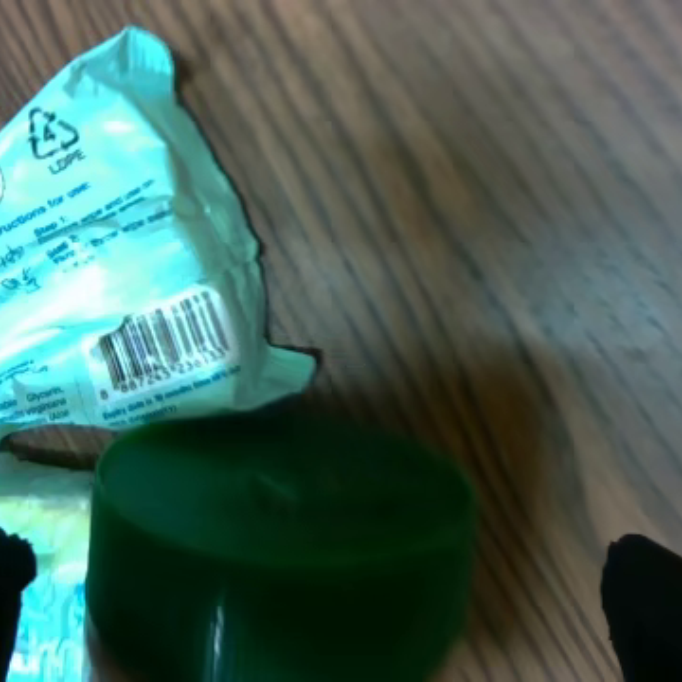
If the image were flipped so that up becomes down, which side of the green lid at (283, 521) would the white barcode label at (169, 343) be on, right or left?
A. left
B. right
A. left
In image terms, which way, left or right, should the gripper shift to go from the green lid at (283, 521) over to the white barcode label at (169, 343)?
A. left
B. right
A. left
